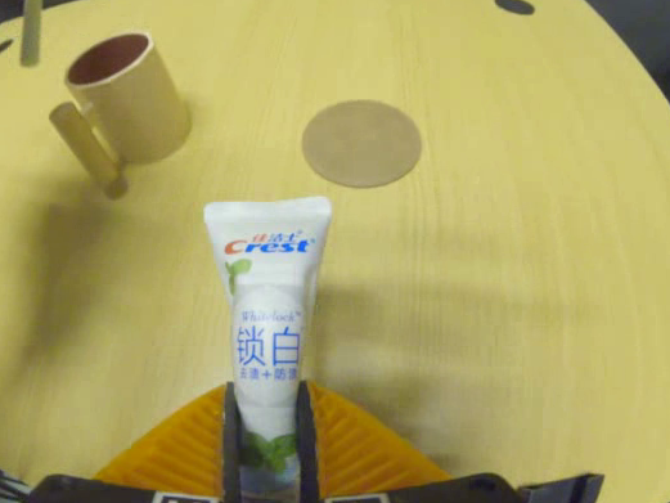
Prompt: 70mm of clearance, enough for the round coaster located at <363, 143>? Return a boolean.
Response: false

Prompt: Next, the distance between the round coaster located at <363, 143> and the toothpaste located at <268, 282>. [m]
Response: approx. 0.199m

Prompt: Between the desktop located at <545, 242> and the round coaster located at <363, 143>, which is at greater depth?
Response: the round coaster

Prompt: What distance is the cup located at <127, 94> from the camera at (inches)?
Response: approx. 10.3in

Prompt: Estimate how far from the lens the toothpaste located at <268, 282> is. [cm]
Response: approx. 12.7cm

